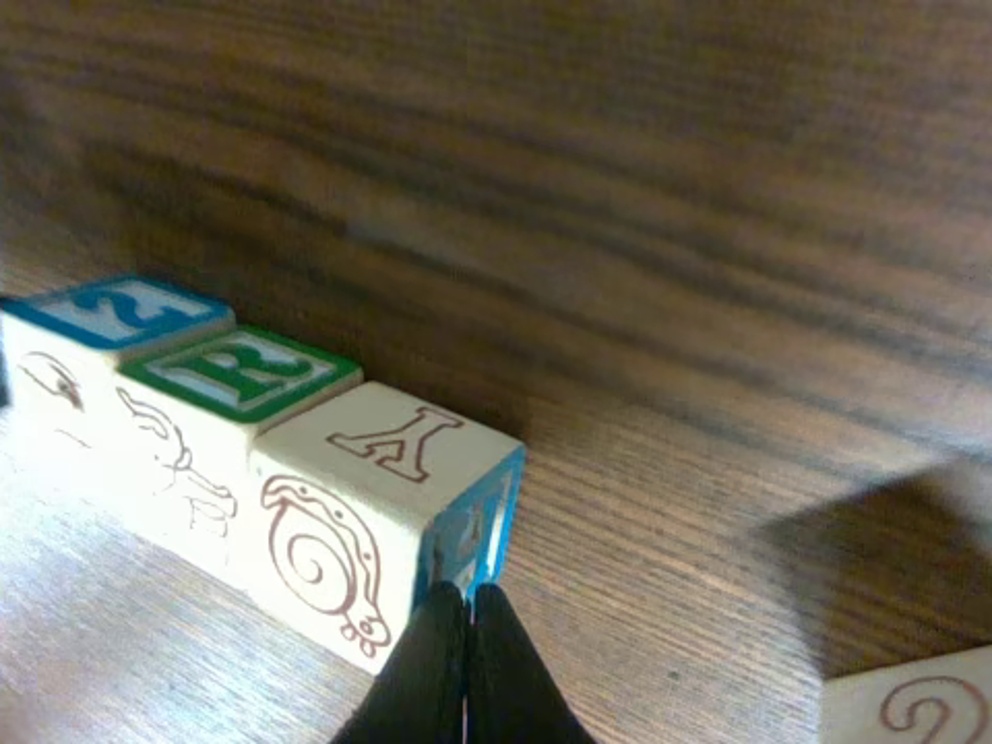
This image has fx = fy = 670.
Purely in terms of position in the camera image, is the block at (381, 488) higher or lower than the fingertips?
higher
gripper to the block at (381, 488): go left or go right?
left
